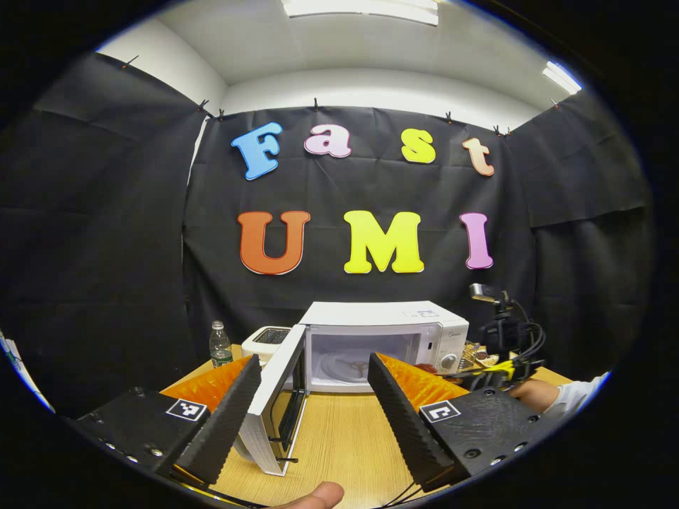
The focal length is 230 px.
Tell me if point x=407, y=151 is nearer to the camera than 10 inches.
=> Nope.
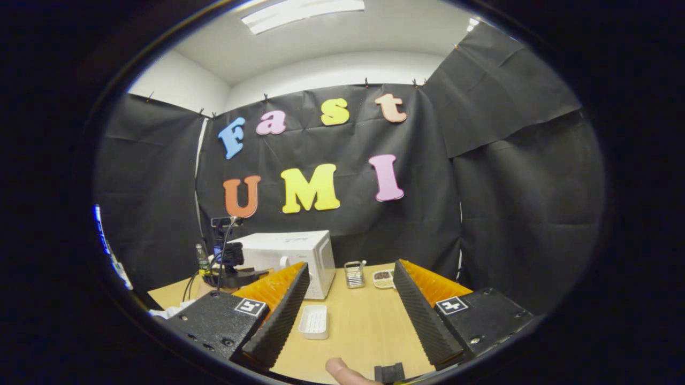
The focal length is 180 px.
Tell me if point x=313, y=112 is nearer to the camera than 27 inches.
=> Nope.
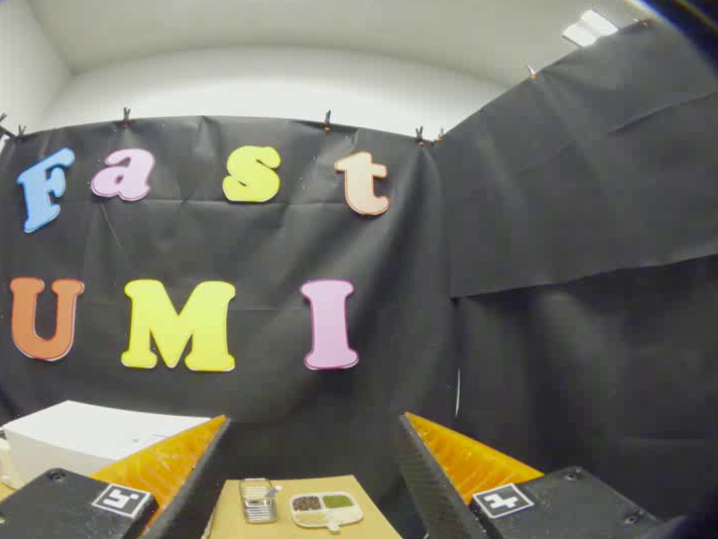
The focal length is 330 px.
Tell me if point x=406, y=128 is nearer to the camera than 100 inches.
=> Yep.
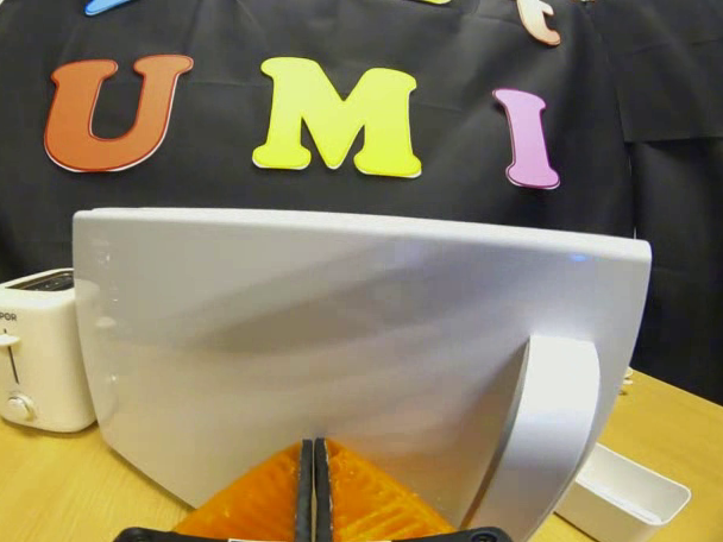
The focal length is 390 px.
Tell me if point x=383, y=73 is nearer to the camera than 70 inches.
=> Yep.
